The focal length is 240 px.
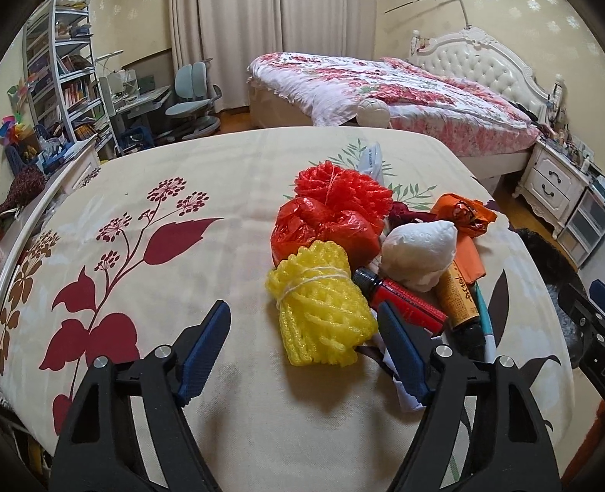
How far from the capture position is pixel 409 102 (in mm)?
612

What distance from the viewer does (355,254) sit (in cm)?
15.4

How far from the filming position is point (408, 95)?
621mm

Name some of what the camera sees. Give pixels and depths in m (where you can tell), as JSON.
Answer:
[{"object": "red bottle", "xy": [400, 303]}, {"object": "flowered bedspread", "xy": [169, 187], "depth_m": 0.270}, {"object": "yellow foam net", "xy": [319, 314]}, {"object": "orange wrapper", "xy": [466, 214], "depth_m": 0.170}, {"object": "red foam net", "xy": [342, 191]}, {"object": "red plastic bag", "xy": [319, 233], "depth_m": 0.151}]

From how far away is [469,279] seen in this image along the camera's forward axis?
0.145 m

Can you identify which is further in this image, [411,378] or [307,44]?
[307,44]

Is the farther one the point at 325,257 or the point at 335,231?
the point at 335,231

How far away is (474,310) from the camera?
125 mm

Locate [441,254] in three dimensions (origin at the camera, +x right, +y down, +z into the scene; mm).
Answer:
(84, 6, 127)

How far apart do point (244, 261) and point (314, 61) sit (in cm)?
206.4

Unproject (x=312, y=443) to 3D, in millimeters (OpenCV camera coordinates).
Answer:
(5, 109, 97)

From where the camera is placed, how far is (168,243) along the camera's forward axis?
0.201 metres

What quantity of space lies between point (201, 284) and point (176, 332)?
4.4 cm

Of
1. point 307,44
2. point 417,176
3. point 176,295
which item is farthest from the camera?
point 307,44

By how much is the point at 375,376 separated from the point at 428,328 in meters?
0.043

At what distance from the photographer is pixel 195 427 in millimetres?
99

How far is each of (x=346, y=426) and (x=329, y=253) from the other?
101 millimetres

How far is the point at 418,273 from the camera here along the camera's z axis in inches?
5.40
